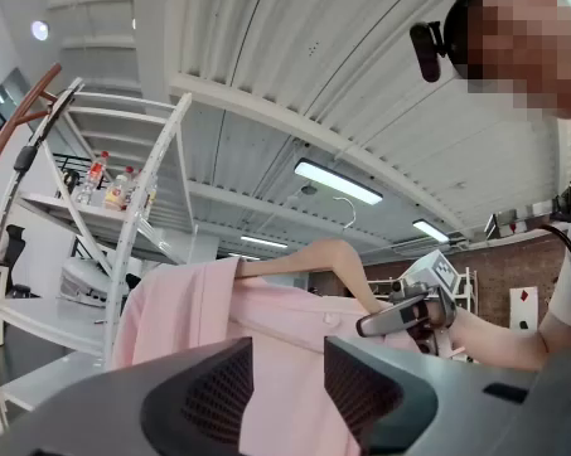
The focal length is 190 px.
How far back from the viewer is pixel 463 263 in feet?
11.763

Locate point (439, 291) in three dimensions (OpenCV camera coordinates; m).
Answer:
(0.208, 0.082, 0.205)

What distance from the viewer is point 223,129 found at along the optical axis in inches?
79.93

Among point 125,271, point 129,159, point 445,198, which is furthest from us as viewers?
point 445,198

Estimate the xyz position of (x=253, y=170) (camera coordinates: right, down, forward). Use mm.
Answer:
(-463, -848, 2768)

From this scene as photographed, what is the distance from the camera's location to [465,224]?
3106 millimetres

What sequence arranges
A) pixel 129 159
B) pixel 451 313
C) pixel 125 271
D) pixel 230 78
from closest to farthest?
pixel 451 313
pixel 125 271
pixel 129 159
pixel 230 78

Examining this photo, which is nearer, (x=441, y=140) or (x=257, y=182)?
(x=441, y=140)

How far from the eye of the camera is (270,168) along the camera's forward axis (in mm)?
2676

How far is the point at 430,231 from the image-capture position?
9.622 feet

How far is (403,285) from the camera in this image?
0.862 feet

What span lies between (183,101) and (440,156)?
2.555 metres

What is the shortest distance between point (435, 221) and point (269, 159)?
11.017ft

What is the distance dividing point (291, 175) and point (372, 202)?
3.909 ft

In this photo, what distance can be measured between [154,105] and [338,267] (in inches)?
35.87

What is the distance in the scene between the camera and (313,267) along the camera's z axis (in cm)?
23.9

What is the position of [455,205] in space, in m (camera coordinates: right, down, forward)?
(2.980, -0.466, 2.685)

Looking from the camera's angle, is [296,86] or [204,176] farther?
[204,176]

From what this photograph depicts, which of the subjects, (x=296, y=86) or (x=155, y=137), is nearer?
(x=155, y=137)

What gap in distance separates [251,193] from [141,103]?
2811 mm

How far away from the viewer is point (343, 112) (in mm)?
1679

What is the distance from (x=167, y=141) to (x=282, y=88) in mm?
1359

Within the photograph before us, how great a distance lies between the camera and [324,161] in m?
2.378
